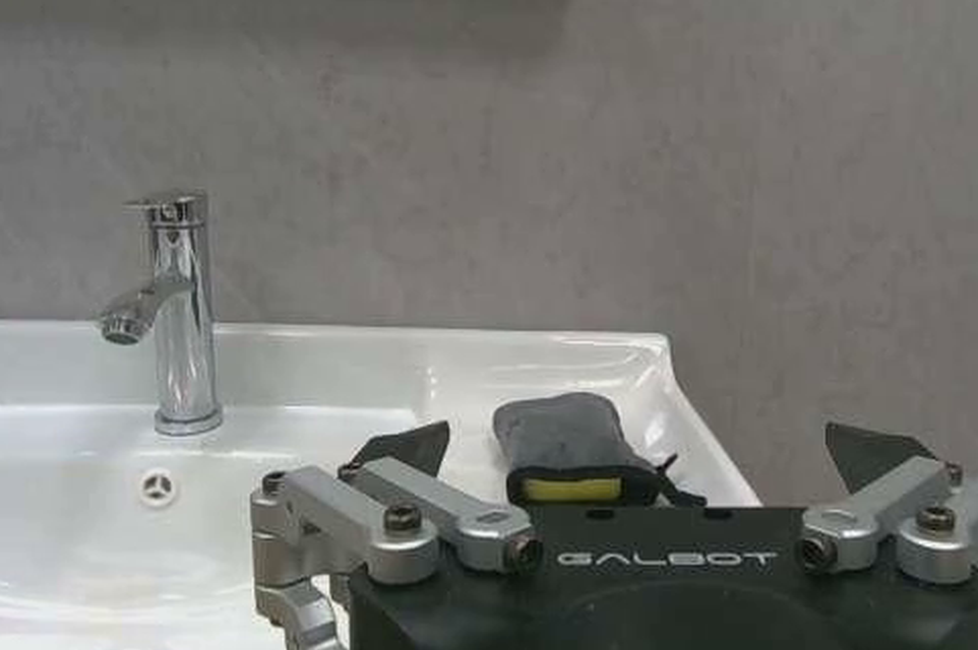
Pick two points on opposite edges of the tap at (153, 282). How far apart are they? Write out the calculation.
True size ≈ 19.0 cm
Edges: (148, 197), (164, 434)
Apparent size = sqrt((164 - 148)^2 + (434 - 197)^2) = 238 px
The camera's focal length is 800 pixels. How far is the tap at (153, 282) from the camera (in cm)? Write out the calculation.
Depth = focal length * true size / apparent size = 800 * 19.0 / 238 = 63.9 cm
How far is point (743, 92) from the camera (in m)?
0.73
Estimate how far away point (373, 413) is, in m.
0.68
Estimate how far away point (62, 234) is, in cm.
66.6
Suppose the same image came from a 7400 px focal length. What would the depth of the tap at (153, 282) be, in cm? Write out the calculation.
Depth = focal length * true size / apparent size = 7400 * 19.0 / 238 = 590.8 cm
